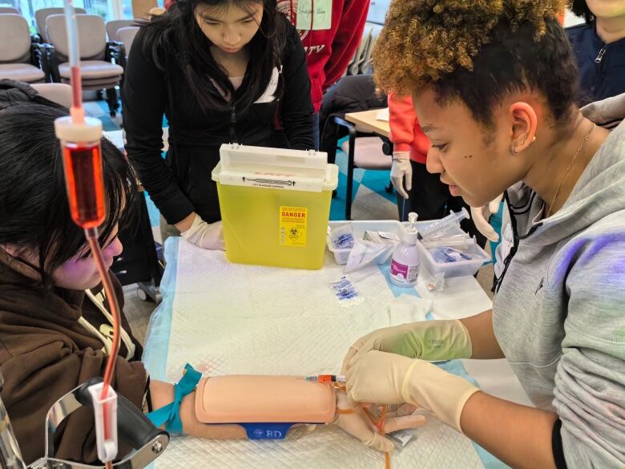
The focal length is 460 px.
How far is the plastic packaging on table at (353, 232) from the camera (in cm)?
148.4
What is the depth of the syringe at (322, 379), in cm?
96.0
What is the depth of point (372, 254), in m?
1.350
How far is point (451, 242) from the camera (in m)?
1.388
